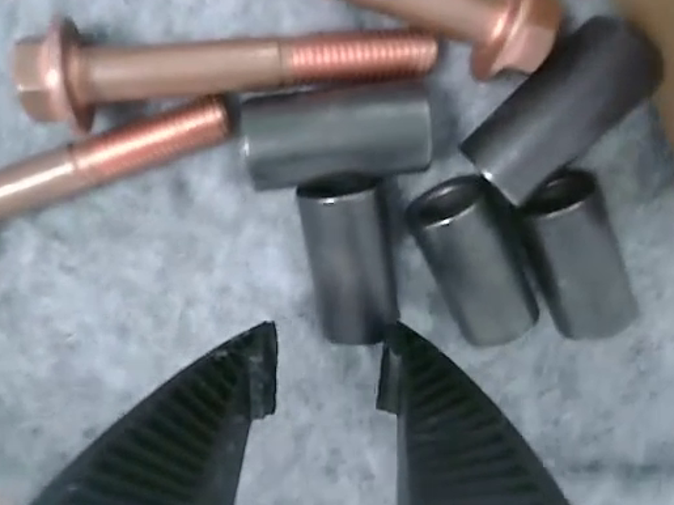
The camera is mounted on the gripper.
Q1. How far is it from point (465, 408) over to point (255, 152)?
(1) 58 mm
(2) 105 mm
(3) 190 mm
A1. 1

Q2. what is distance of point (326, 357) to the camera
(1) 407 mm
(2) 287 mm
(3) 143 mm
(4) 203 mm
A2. 3

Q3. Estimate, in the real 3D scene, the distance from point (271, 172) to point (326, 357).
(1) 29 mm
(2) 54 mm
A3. 2

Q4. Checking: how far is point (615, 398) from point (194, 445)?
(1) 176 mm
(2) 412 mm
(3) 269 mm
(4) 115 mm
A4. 4

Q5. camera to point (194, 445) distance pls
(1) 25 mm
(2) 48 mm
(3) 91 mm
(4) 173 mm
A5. 3

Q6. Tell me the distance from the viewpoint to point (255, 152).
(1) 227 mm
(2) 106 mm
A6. 2

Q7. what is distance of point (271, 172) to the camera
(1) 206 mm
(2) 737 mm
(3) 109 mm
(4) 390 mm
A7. 3

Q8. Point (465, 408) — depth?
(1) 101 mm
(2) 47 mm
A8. 1

